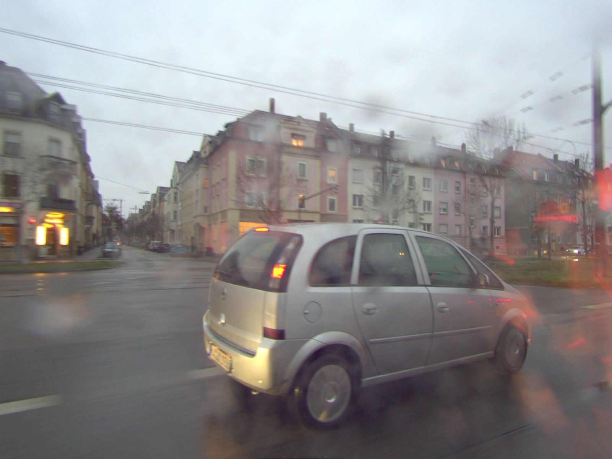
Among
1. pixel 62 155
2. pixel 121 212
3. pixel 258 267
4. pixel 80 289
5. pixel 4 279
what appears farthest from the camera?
pixel 121 212

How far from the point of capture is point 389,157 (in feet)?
165

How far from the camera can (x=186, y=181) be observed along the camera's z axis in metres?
63.6

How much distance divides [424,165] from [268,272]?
179 feet

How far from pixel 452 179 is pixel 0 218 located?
177ft

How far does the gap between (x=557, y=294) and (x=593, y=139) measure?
6619 millimetres

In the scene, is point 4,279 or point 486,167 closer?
point 4,279

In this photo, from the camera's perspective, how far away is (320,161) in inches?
1801

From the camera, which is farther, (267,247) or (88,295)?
(88,295)

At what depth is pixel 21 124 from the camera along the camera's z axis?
32056 mm

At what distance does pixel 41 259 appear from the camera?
85.9 feet

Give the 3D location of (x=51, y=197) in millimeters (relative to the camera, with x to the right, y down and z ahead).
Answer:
(-22287, -2708, 32720)

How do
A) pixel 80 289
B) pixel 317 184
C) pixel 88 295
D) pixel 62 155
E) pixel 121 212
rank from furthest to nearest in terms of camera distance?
pixel 121 212 > pixel 317 184 > pixel 62 155 > pixel 80 289 > pixel 88 295

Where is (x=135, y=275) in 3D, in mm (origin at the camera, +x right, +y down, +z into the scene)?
(-6046, 1559, 13259)

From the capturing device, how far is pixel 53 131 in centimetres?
3397

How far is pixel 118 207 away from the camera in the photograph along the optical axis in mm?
61342

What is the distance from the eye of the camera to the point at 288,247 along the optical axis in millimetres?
2877

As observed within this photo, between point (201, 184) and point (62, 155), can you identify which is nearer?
point (62, 155)

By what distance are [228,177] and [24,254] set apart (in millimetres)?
19427

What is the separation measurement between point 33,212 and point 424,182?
45.9 meters

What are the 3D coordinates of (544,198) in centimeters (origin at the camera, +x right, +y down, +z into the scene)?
(1097, -138, 1742)

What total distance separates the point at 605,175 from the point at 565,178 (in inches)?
54.7

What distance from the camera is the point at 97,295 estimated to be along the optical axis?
27.6 ft
